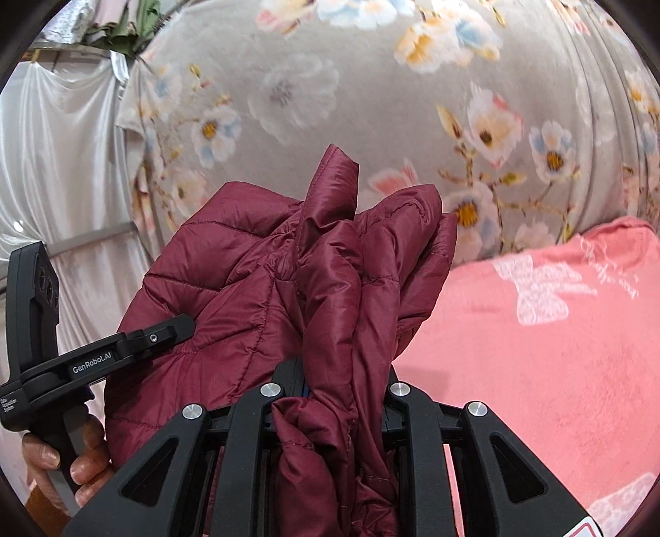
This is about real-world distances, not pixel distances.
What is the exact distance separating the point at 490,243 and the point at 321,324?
60.7 cm

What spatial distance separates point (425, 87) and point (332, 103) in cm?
19.5

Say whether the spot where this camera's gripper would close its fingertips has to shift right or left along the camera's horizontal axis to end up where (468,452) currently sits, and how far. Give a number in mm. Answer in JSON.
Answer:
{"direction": "right", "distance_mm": 38}

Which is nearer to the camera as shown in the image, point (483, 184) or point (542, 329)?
point (542, 329)

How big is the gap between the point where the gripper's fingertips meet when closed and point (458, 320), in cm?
36.0

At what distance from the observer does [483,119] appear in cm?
39.4

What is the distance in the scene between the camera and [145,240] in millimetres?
617

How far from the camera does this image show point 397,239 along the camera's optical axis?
4.29 inches

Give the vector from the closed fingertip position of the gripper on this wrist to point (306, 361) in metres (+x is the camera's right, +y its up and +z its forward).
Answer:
(-0.010, 0.006, -0.039)

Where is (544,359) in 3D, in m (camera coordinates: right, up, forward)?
(0.290, -0.112, 0.244)

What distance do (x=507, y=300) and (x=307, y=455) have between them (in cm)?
48.3

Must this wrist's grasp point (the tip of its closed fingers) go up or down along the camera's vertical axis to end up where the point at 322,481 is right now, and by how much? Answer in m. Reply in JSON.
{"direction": "down", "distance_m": 0.026}

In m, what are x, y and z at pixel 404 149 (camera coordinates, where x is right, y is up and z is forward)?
(0.145, 0.253, 0.445)

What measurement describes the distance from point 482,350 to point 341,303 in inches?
13.19

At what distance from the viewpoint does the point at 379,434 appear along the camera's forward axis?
0.214 ft

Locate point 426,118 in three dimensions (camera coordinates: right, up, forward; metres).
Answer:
(0.188, 0.316, 0.411)

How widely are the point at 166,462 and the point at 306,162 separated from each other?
0.537 meters

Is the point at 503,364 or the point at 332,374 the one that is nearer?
the point at 332,374

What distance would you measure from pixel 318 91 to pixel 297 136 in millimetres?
108

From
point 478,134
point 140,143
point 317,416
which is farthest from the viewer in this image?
point 140,143

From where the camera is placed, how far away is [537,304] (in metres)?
0.347

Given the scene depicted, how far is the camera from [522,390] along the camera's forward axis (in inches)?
8.84

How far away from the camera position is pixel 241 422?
6.1cm

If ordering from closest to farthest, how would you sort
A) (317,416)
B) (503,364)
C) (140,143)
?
(317,416) < (503,364) < (140,143)

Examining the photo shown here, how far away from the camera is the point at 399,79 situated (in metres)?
0.380

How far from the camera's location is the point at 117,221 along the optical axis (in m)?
0.538

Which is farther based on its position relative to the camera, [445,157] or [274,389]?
[445,157]
